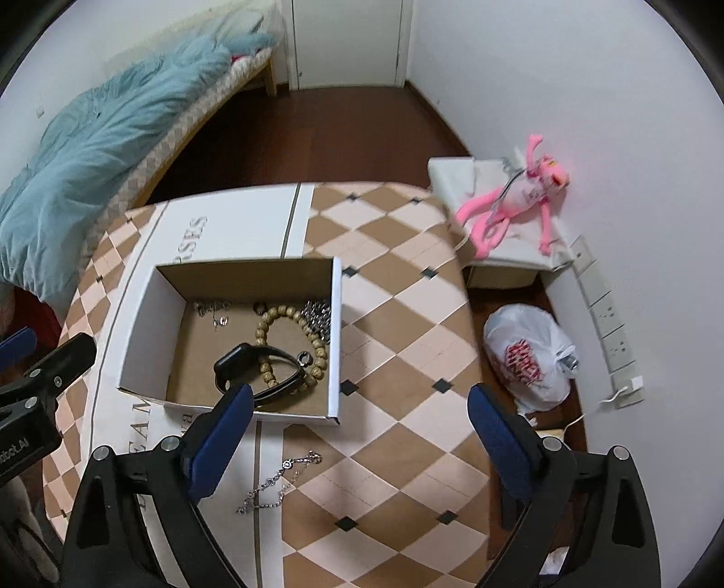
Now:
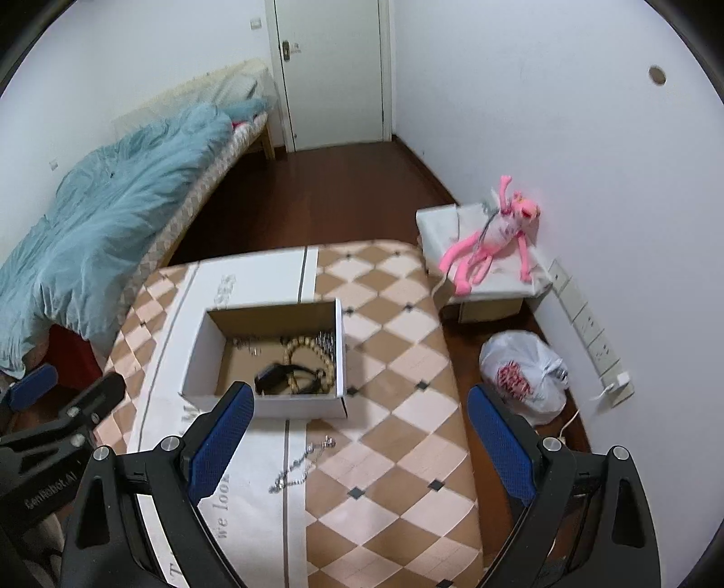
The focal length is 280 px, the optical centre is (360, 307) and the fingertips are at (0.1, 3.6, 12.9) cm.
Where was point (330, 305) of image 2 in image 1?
[325, 263]
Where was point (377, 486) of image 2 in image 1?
[373, 517]
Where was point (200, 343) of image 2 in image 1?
[147, 309]
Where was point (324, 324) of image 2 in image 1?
[316, 291]
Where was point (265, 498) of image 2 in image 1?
[232, 520]
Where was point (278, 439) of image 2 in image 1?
[247, 447]
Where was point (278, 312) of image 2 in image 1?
[254, 269]
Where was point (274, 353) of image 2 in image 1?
[245, 325]
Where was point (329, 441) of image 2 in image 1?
[313, 456]
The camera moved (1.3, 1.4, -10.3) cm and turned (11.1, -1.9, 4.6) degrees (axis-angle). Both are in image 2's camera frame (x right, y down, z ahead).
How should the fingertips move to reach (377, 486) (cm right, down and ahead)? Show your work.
Same point in image 1: (373, 517)
Lens distortion: too large to triangulate
Depth by eye ~ 24.4 cm
Right of the camera ~ 1.7 cm
Down from the camera ~ 18.5 cm
Offset = (right, down, depth) - fingertips = (1.7, 18.5, 24.4) - (0.1, 3.6, 12.9) = (1.6, 14.9, 11.5) cm
Would closing now pinch that exact spot? no
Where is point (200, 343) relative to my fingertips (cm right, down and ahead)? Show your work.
Same point in image 1: (147, 309)
Lens distortion: too large to triangulate
Depth by eye ~ 29.7 cm
Right of the camera ~ -19.4 cm
Down from the camera ~ 4.4 cm
Offset = (right, down, depth) - fingertips = (-19.4, 4.4, 29.7) - (0.1, 3.6, 12.9) = (-19.5, 0.8, 16.8) cm
Would closing now pinch that exact spot? no
